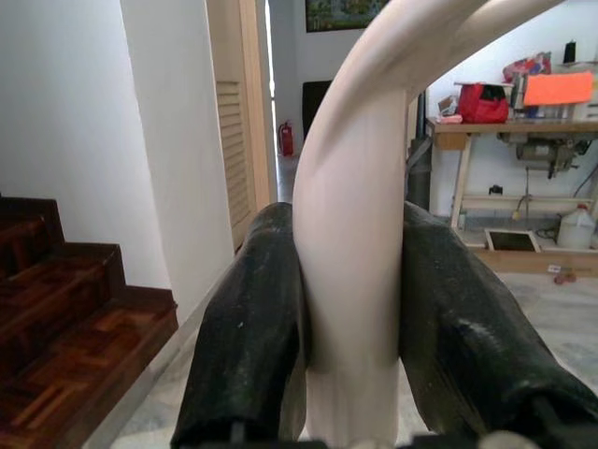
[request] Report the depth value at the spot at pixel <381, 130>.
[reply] about 61 mm
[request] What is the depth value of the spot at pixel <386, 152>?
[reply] about 62 mm
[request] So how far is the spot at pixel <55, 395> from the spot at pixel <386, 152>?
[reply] about 1091 mm
